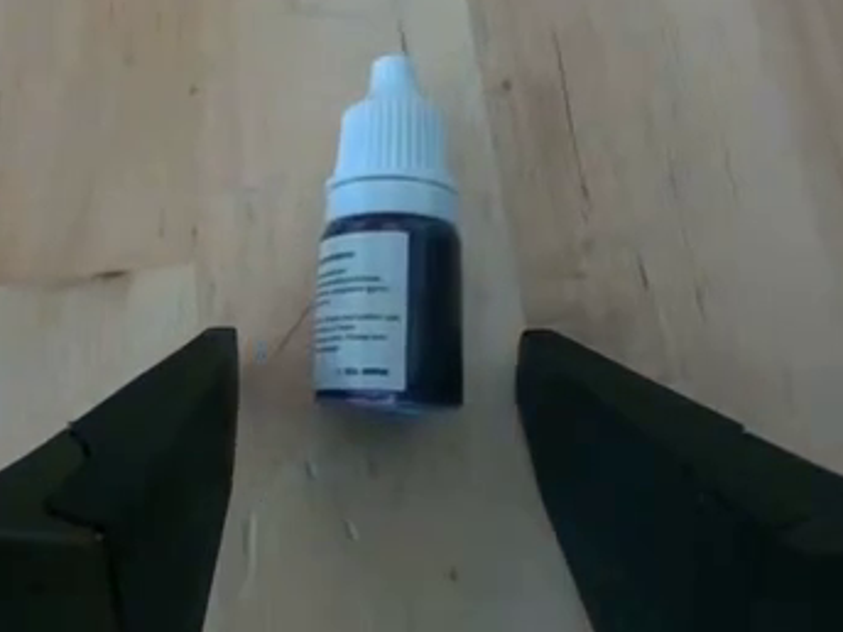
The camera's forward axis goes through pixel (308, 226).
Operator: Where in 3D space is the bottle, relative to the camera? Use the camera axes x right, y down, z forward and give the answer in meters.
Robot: (0.009, 0.008, 0.090)
